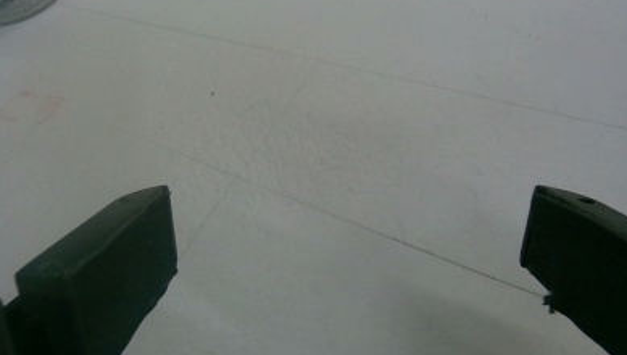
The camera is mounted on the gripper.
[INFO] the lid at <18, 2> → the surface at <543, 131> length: 17.2 inches
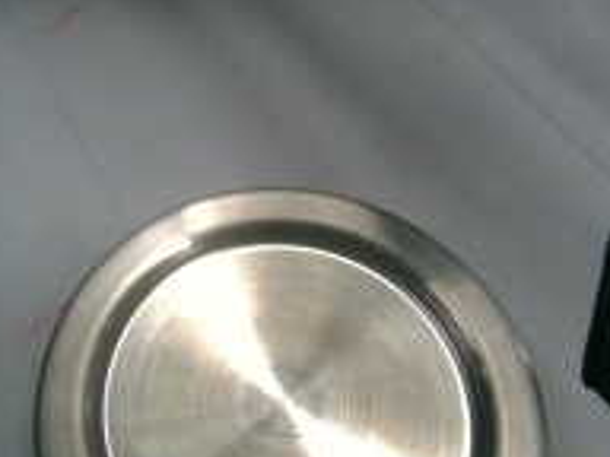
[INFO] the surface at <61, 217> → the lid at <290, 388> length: 2.4 inches
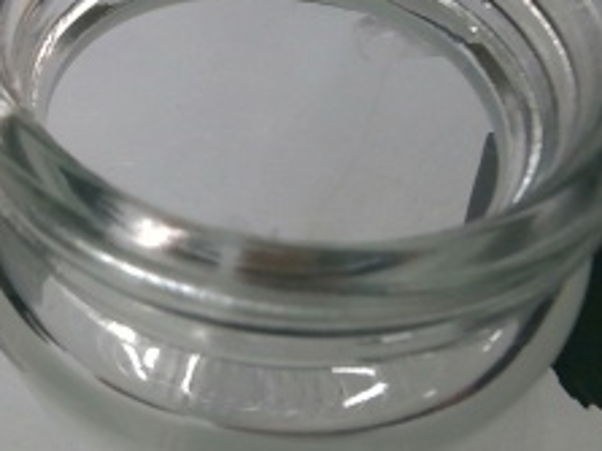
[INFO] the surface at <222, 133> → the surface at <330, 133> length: 1.9 inches
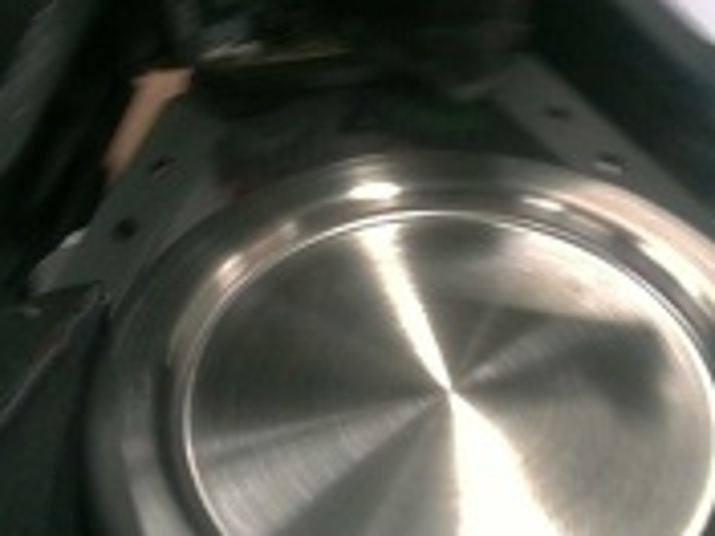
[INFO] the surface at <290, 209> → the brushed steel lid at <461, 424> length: 1.1 inches
